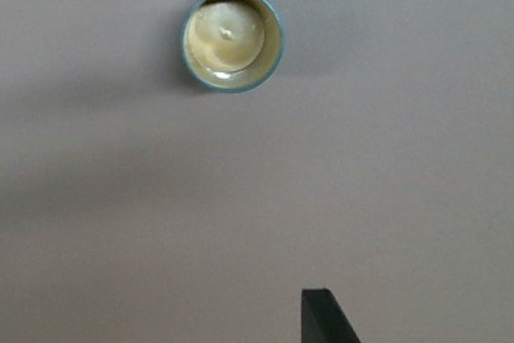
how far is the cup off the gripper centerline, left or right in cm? 7.0 cm right
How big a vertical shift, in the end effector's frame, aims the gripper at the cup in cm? 6.7 cm up
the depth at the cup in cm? Approximately 52.7 cm
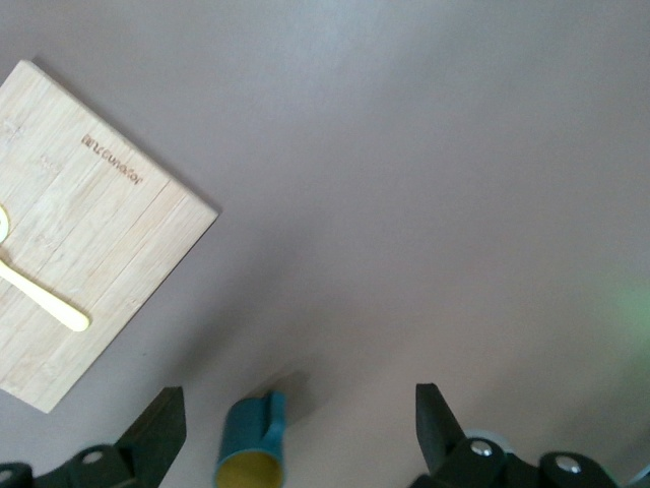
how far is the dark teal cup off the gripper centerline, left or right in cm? 7.3 cm left
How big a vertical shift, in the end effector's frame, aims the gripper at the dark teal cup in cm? 21.8 cm down
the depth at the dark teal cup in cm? Approximately 44.2 cm
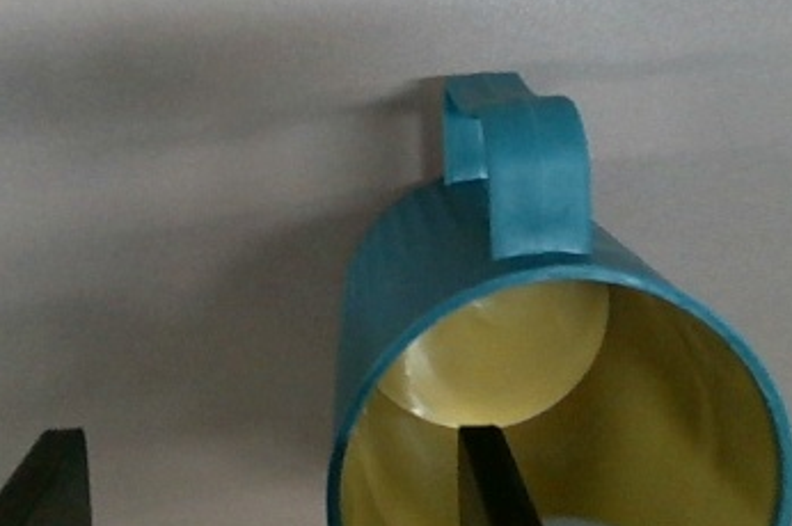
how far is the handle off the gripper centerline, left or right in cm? 4.4 cm right
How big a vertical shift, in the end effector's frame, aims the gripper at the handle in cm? 5.9 cm up
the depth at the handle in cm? Approximately 16.0 cm
